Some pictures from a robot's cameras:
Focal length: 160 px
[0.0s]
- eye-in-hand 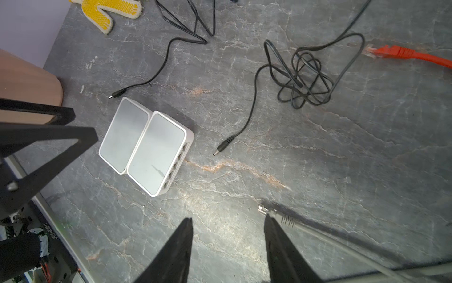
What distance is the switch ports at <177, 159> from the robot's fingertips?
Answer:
159 mm.
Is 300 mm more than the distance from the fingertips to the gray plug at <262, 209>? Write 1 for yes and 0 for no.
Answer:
1
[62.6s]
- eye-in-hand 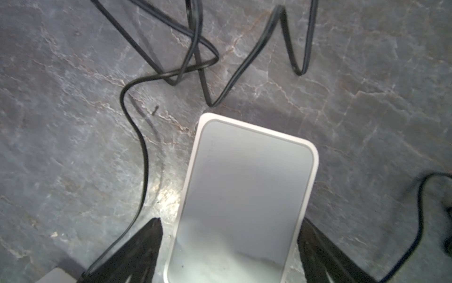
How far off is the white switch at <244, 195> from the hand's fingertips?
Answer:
22 mm.
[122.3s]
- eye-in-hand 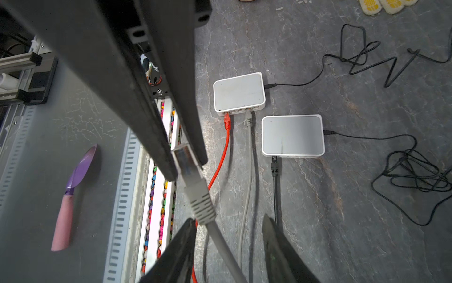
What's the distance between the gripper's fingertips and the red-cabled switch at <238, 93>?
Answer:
264 mm.
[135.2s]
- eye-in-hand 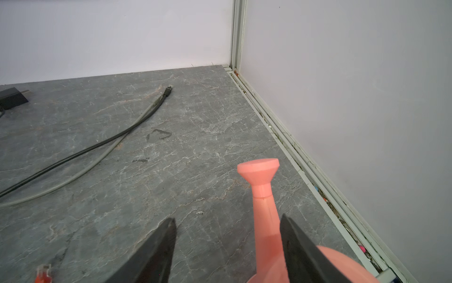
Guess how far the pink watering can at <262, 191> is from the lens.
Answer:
148 mm.
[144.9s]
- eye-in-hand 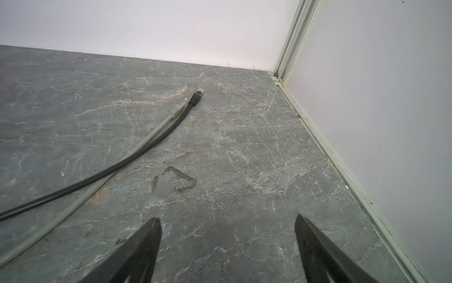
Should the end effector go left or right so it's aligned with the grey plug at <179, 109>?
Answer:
Left.
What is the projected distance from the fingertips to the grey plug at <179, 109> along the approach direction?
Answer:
182 mm.
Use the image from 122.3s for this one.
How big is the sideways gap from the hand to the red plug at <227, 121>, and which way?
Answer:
Right: 1 mm.
